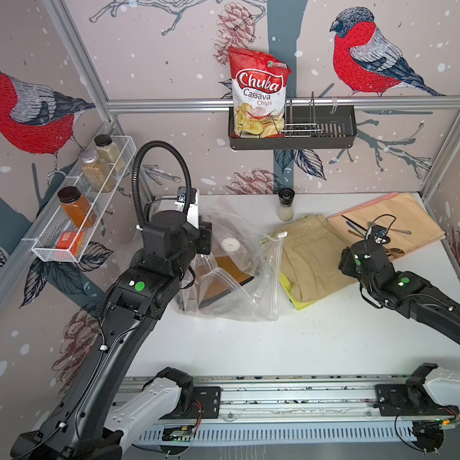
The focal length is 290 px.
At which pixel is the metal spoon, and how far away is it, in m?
(405, 231), 1.120 m
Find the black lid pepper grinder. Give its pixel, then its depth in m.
(286, 194), 1.078 m
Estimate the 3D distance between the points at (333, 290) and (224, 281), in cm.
35.3
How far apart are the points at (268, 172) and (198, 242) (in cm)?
68.9
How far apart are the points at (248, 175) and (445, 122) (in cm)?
77.6
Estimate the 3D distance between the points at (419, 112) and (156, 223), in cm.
97.9
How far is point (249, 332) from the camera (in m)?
0.87
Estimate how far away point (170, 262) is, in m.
0.48
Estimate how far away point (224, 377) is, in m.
0.81
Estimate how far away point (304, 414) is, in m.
0.73
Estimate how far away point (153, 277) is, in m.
0.46
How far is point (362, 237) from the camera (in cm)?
108.3
